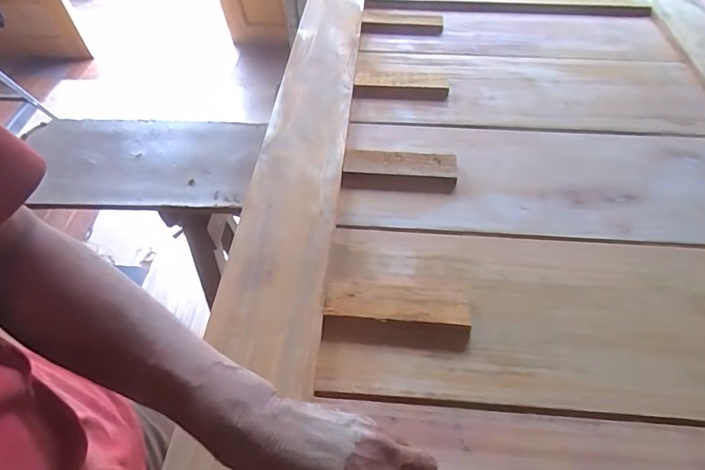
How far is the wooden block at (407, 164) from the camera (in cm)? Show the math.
Endpoints: (343, 161), (457, 166)
Actual size ~ 15.5 cm
Apparent size = sqrt((457 - 343)**2 + (166 - 161)**2) = 114 px
Focal length ~ 450 px
Distance from the camera = focal length * actual size / apparent size = 450 * 15.5 / 114 = 61.2 cm
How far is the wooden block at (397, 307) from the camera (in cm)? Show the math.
Endpoints: (325, 297), (470, 307)
Actual size ~ 15.3 cm
Apparent size = sqrt((470 - 325)**2 + (307 - 297)**2) = 145 px
Distance from the camera = focal length * actual size / apparent size = 450 * 15.3 / 145 = 47.5 cm
